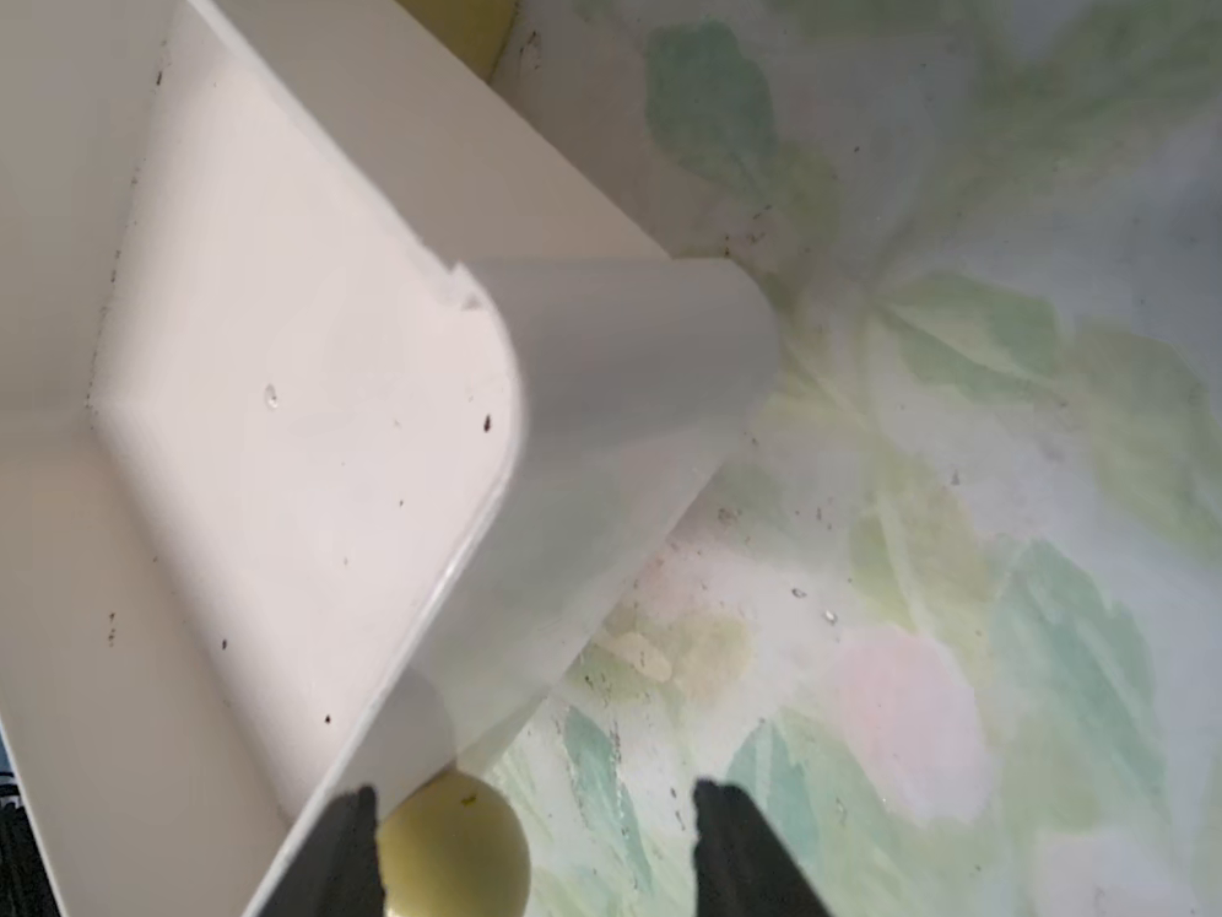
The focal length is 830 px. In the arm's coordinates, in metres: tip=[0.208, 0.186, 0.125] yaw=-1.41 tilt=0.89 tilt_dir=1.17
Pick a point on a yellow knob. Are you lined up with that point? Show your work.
Yellow knob: at (452, 873)
Going straight down, the gripper lands at: (918, 597)
Error right in the image ~ -0.033 m
Error up in the image ~ -0.028 m
Image right, in the arm's axes = (cos(yaw), sin(yaw)) = (cos(-1.41), sin(-1.41)) = (0.160, -0.987)
Image up, in the arm's axes = (-sin(yaw), cos(yaw)) = (0.987, 0.160)
Move = error right * image right + error up * image up = -0.033 * (0.160, -0.987) + (-0.028) * (0.987, 0.160) = (-0.033, 0.028) m
Target = tip + move = (0.208, 0.186) + (-0.033, 0.028) = (0.175, 0.214) m
Distance to move = sqrt((-0.033)**2 + 0.028**2) = 0.043 m
Lined up (within 0.02 m)? 0.043 >= 0.02, so no
